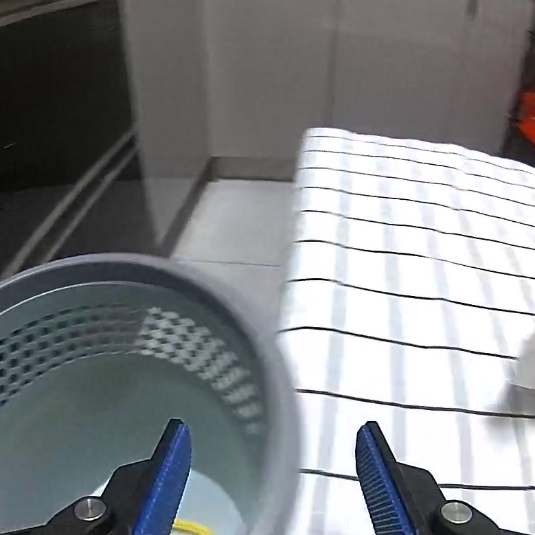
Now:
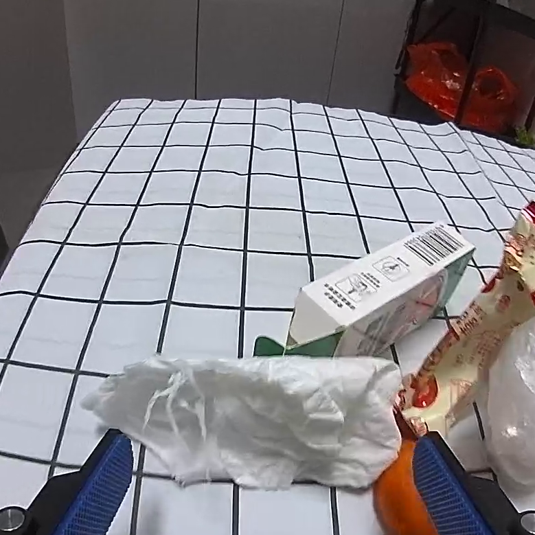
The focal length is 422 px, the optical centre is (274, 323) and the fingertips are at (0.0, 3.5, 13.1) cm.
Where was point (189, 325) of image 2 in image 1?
[463, 317]
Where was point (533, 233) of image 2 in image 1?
out of view
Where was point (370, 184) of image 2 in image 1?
out of view
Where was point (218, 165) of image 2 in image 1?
[431, 199]
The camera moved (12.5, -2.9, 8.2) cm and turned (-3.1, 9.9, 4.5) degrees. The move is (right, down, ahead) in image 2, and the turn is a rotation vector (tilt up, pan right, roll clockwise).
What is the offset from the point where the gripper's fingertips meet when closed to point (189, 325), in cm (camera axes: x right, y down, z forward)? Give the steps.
In image 1: (463, 317)
Lens distortion: too large to triangulate
Estimated depth ~ 21.1 cm
Right of the camera = (x - centre x) * depth / focal length = (189 - 274) * 21.1 / 422 = -4.3 cm
Down from the camera = (y - centre y) * depth / focal length = (325 - 323) * 21.1 / 422 = 0.1 cm
Offset = (right, down, depth) - fingertips = (-4.3, 0.1, 21.1) - (0.0, 3.5, 13.1) = (-4.3, -3.4, 8.0) cm
Would closing now pinch that exact spot? no
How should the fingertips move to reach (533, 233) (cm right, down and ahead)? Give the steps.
In image 1: out of view, so can't triangulate
Estimated depth ~ 14.5 cm
Right of the camera ~ 10.5 cm
Down from the camera ~ -3.7 cm
Offset = (right, down, depth) - fingertips = (10.5, -3.7, 14.5) - (0.0, 3.5, 13.1) = (10.5, -7.2, 1.4) cm
Would closing now pinch that exact spot? no
